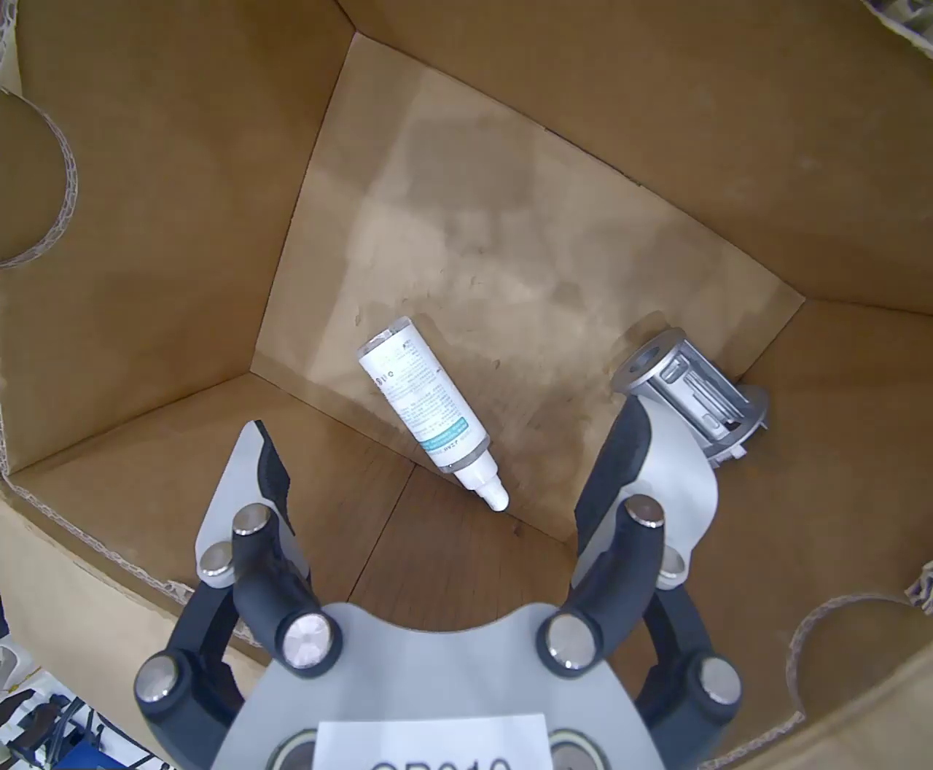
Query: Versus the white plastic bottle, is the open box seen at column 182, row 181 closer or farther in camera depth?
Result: Closer
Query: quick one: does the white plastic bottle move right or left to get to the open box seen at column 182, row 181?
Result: Left
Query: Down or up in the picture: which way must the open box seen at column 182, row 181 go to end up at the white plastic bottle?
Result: Down
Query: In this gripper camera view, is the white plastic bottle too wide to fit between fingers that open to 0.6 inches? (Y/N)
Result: Y
